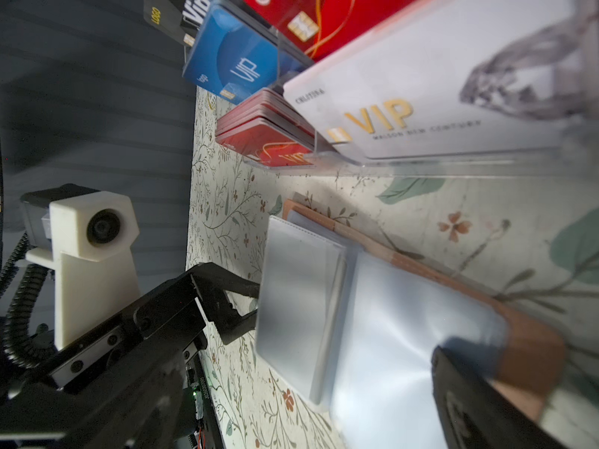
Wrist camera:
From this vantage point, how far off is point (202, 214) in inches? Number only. 18.5
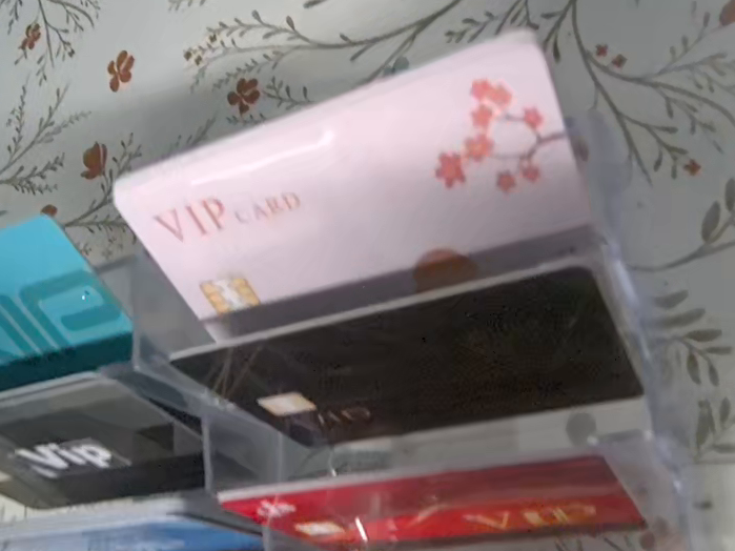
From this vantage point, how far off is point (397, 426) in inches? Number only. 6.3
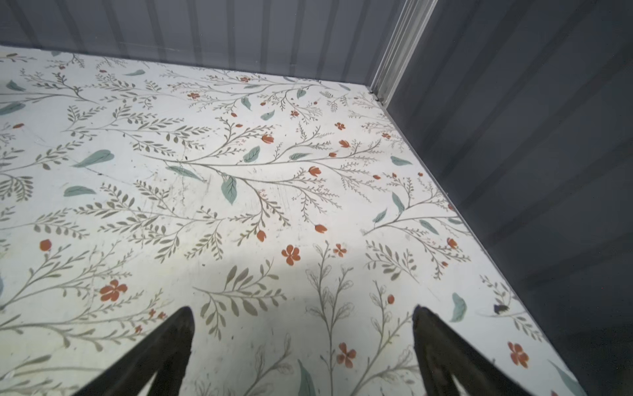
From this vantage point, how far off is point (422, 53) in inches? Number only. 15.3
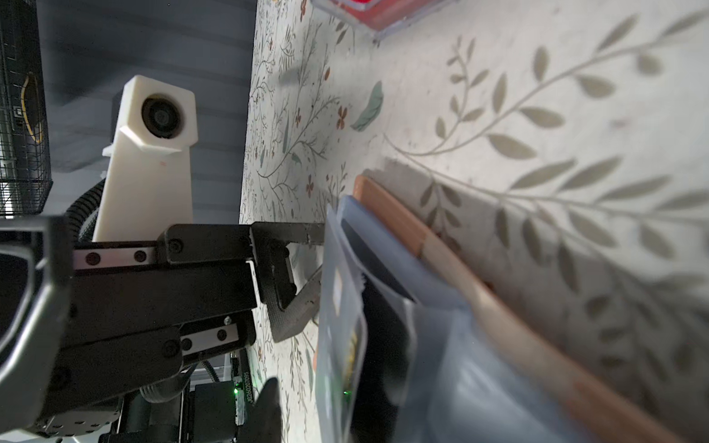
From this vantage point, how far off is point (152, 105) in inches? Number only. 5.7
